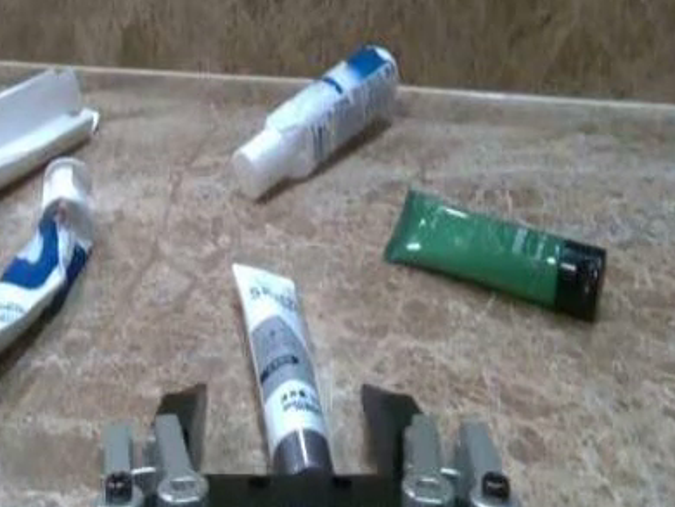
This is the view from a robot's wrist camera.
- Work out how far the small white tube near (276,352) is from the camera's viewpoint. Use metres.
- ~0.232 m
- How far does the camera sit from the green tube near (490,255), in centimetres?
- ~28.3 cm
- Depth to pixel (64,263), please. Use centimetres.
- ~28.6 cm
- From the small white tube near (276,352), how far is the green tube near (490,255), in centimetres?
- ~11.4 cm
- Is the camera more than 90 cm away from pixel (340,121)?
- No
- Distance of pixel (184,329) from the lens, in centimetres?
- ~27.1 cm
